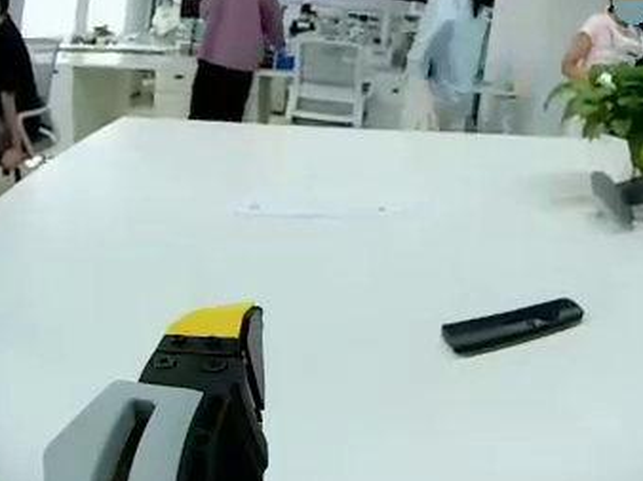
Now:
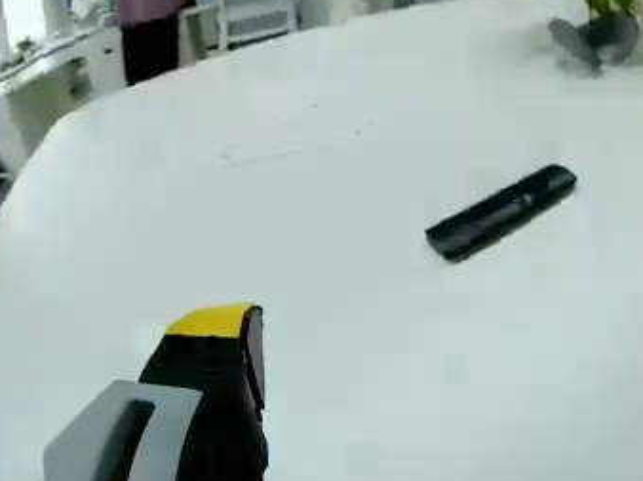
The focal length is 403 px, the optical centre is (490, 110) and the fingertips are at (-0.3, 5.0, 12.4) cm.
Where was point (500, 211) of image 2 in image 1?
[511, 325]
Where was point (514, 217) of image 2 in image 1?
[523, 333]
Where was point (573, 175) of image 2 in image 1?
[582, 311]
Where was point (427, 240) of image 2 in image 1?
[441, 333]
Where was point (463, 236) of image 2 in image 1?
[475, 337]
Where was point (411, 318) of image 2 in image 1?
[411, 389]
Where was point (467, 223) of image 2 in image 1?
[480, 328]
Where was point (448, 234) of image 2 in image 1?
[461, 333]
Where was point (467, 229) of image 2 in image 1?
[479, 332]
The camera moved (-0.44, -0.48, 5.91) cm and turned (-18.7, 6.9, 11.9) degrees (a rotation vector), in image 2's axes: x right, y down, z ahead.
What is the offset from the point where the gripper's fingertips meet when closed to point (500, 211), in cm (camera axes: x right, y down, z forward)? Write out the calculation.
In image 1: (511, 325)
Lens distortion: too large to triangulate
Depth by eye ≈ 33.0 cm
Right of the camera = (x − centre x) × depth / focal length = (500 − 490) × 33.0 / 403 = 0.8 cm
Down from the camera = (y − centre y) × depth / focal length = (211 − 110) × 33.0 / 403 = 8.3 cm
Offset = (right, down, depth) − fingertips = (0.8, 8.3, 33.0) − (-0.3, 5.0, 12.4) = (1.1, 3.3, 20.6) cm
Between the fingers? no
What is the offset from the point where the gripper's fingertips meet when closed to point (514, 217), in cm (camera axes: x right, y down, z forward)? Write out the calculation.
In image 1: (523, 333)
Lens distortion: too large to triangulate
Depth by eye ≈ 33.0 cm
Right of the camera ≈ 2.0 cm
Down from the camera ≈ 9.0 cm
Offset = (right, down, depth) − fingertips = (2.0, 9.0, 33.0) − (-0.3, 5.0, 12.4) = (2.3, 4.0, 20.6) cm
Between the fingers? no
